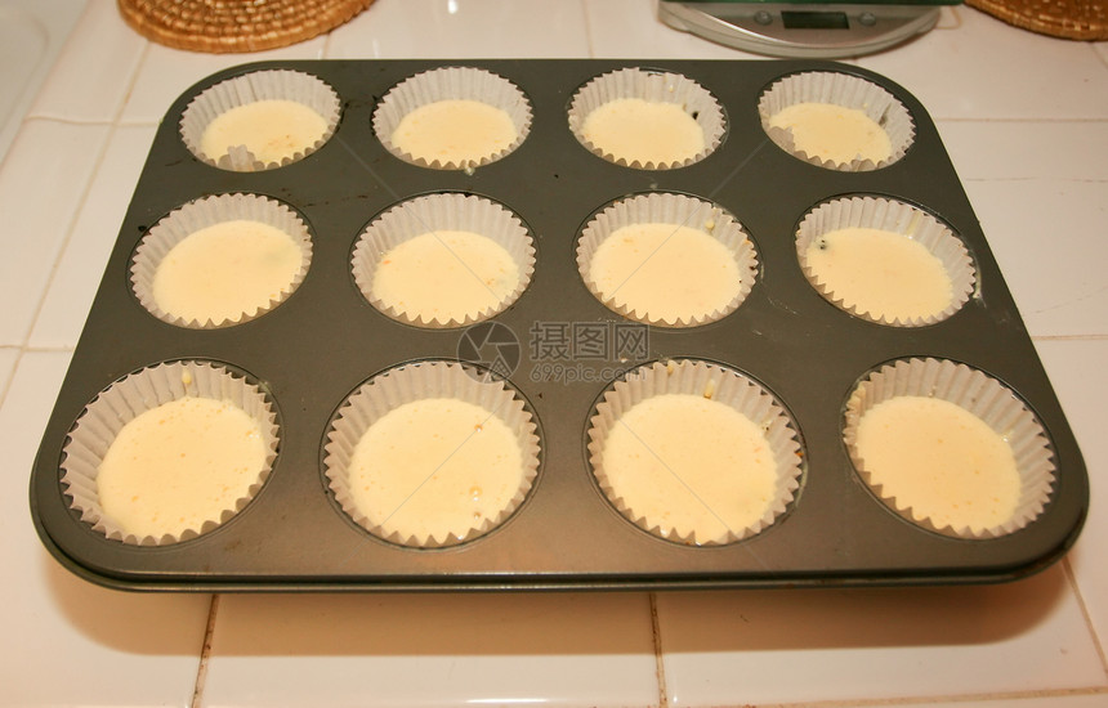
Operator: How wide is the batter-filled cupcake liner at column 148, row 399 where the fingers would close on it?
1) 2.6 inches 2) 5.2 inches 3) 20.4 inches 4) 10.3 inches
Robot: 1
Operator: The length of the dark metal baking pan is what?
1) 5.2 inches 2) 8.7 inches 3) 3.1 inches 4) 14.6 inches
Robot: 4
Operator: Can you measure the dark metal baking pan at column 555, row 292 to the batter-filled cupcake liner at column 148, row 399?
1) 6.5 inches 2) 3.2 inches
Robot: 1
